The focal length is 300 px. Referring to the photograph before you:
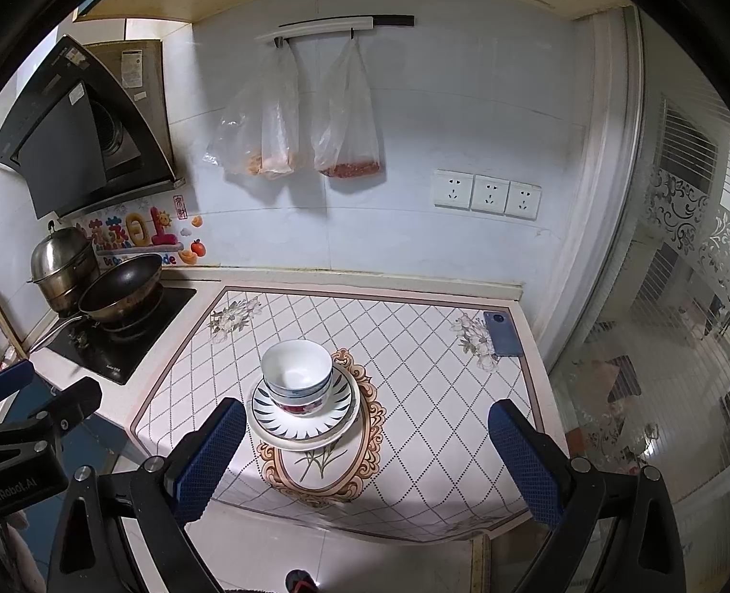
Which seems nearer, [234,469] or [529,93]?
[234,469]

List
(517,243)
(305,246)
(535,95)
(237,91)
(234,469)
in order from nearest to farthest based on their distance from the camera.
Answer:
(234,469)
(535,95)
(237,91)
(517,243)
(305,246)

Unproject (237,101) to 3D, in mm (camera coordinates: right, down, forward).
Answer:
(-275, -429, 502)

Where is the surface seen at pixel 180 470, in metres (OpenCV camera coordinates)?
(-0.055, 0.050, 0.064)

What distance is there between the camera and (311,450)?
447 millimetres

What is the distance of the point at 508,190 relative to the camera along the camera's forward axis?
2.011 feet

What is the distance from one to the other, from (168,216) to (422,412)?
0.905 meters

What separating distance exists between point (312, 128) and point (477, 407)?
2.186 ft

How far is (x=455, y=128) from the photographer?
1.813 feet

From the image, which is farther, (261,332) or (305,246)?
(305,246)

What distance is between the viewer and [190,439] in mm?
78

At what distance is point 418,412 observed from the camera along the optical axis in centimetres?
50.8

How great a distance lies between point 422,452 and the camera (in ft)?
1.450

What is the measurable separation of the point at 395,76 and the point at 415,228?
1.230ft

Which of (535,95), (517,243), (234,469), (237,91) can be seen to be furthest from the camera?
(517,243)

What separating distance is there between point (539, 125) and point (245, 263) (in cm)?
87.5

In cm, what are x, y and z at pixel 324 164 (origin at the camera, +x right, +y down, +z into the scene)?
(-8.8, -28.8, 60.1)

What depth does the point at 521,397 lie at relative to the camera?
1.705 feet

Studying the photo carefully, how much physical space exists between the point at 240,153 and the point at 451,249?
1.852 feet

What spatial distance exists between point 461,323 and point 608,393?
16.14 inches

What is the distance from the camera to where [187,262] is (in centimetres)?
87.2

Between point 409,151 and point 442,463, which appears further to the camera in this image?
point 409,151

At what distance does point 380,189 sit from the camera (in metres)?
0.671
